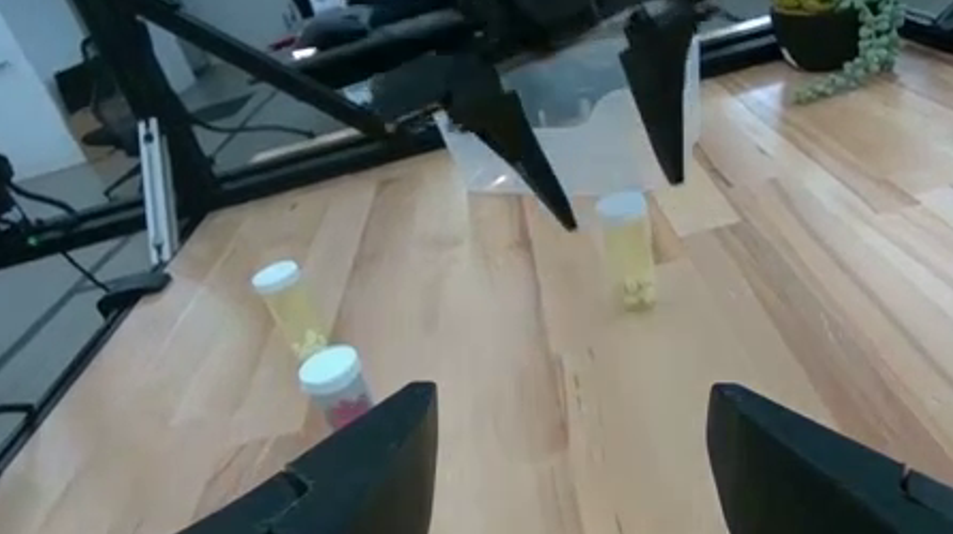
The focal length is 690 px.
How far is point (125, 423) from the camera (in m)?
0.418
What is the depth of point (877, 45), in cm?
57.4
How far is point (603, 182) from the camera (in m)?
0.514
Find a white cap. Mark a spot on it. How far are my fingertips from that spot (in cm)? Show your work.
Where the fingertips would meet: pixel (584, 408), depth: about 10.9 cm
White cap: pixel (330, 370), depth: about 29.5 cm
Ahead = object depth - fingertip depth = 29.5 - 10.9 = 18.6 cm
Right of the fingertips: about -9.0 cm
Down from the fingertips: about 1.6 cm
Total distance = sqrt(ahead^2 + right^2 + down^2) = sqrt(18.6^2 + (-9.0)^2 + 1.6^2) = 20.7 cm
